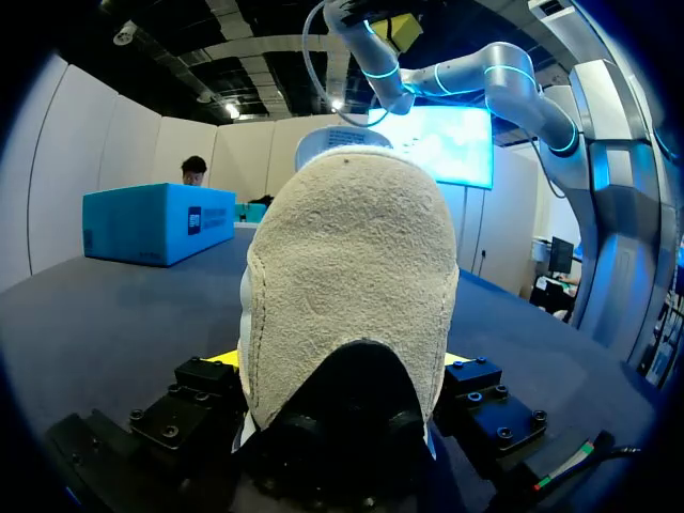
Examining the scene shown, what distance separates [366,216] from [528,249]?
3.097 metres

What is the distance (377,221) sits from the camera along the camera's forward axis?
62mm

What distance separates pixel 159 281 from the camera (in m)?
0.241

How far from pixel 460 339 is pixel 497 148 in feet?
9.085

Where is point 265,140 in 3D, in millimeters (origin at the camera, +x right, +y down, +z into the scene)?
(-857, -1394, 2235)

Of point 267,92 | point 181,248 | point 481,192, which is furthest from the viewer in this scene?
point 267,92

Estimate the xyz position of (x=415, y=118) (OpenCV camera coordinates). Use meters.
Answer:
(0.602, -1.152, 1.477)

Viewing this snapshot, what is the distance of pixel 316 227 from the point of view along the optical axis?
6.2cm

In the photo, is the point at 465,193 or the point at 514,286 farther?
the point at 514,286

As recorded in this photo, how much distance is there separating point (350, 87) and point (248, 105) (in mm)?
2291

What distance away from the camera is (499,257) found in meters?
2.161

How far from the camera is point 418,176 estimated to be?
6.6 centimetres

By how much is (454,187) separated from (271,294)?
7.597ft

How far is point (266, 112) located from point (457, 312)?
17.798 feet

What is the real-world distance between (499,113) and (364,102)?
4.260 metres

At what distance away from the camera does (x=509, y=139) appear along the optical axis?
219.9cm

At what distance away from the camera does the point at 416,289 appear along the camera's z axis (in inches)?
2.43

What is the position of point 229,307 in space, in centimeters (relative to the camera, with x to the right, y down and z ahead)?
(-11.8, 4.8, 21.7)

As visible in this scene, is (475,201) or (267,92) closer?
(475,201)

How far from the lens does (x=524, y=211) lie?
200.1 cm

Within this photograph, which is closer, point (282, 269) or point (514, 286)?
point (282, 269)

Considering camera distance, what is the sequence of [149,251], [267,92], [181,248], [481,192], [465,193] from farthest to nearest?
[267,92] → [481,192] → [465,193] → [181,248] → [149,251]

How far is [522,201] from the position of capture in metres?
1.980
